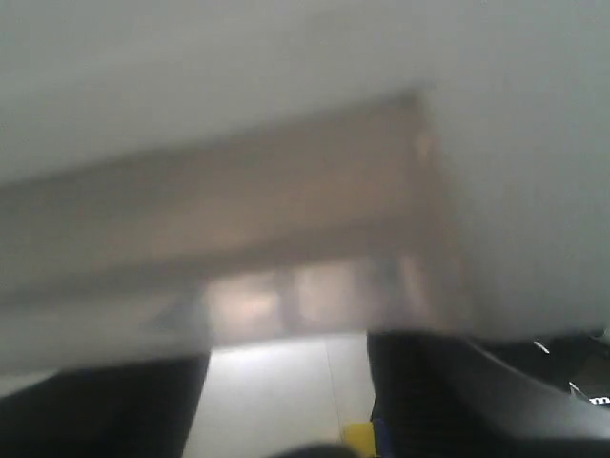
Query: What is the depth value of the spot at (448, 426), in m? Roughly is fine.
Result: 0.07 m
Query: Looking at this photo, what's the depth of the spot at (437, 400), in m? Roughly is fine.
Result: 0.07 m
Query: How far does the spot at (184, 426) lie from the point of view of this shot, in m? Roughly is fine.
Result: 0.10 m
Query: Report the depth value at the spot at (502, 372). In m, please. Roughly is fine.
Result: 0.08 m
Query: I'd like the distance from the camera to the spot at (468, 425). In m, please. Roughly is fine.
Result: 0.06 m
